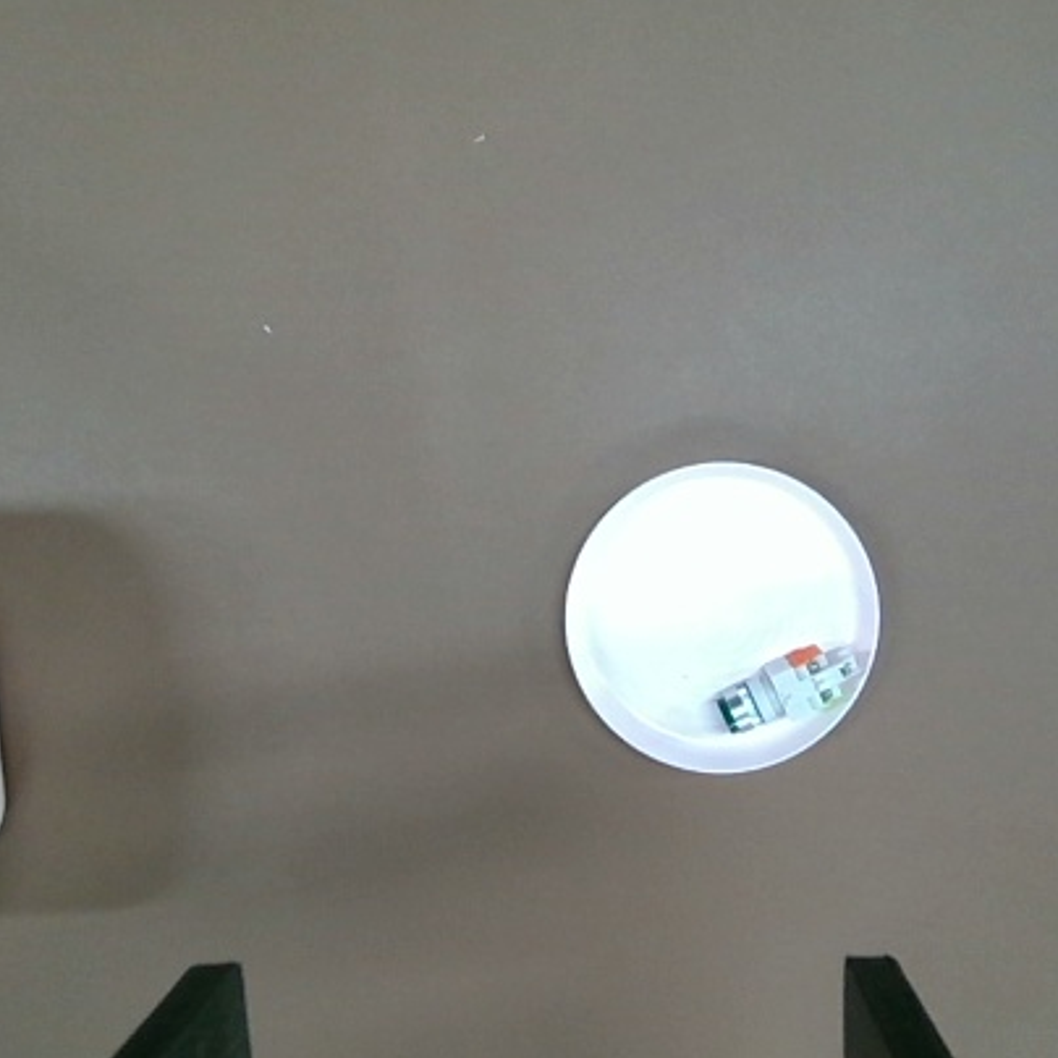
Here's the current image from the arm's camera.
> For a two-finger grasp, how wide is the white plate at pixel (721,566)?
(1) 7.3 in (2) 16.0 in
(1) 7.3 in
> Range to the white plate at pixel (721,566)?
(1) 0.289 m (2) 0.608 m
(2) 0.608 m
